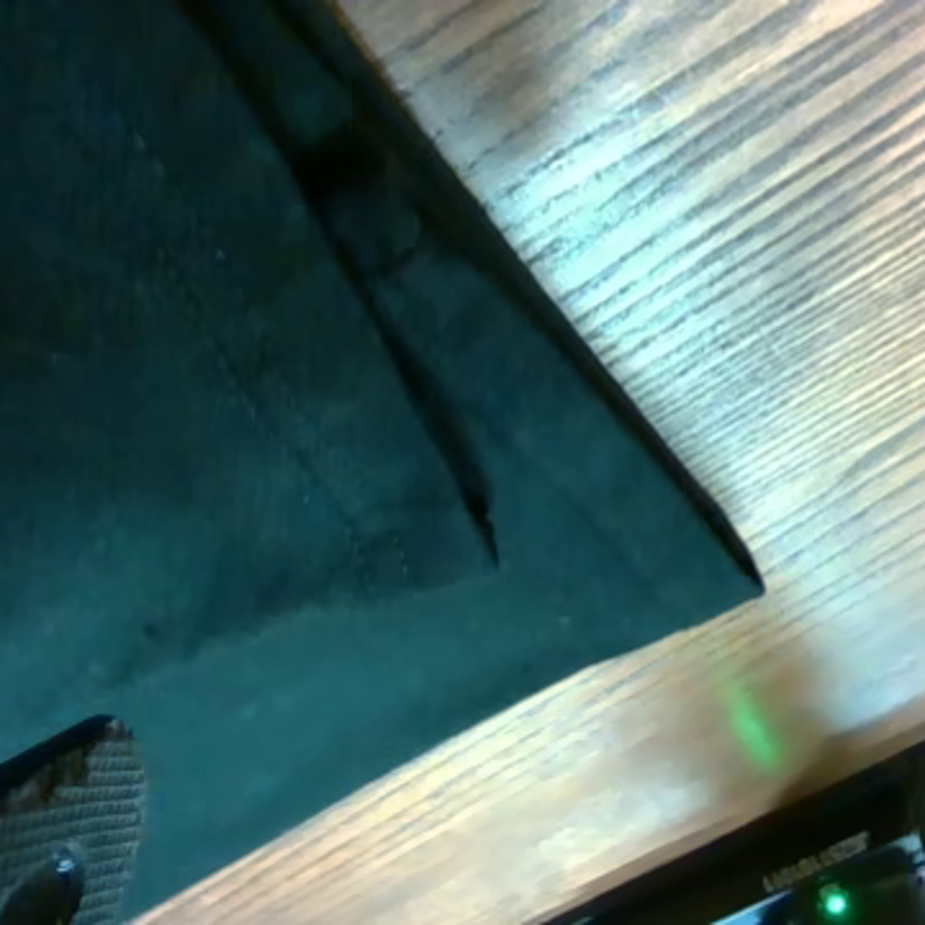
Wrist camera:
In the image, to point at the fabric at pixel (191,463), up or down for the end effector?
up
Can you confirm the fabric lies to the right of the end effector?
Nope.
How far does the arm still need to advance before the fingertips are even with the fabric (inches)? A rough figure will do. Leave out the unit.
2
